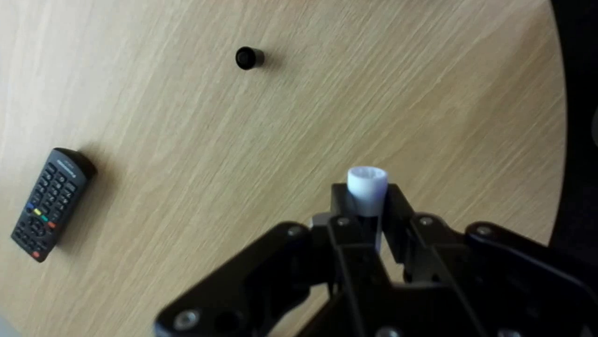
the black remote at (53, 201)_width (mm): 52
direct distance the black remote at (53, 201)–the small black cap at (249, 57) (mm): 286
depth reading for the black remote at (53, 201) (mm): 380
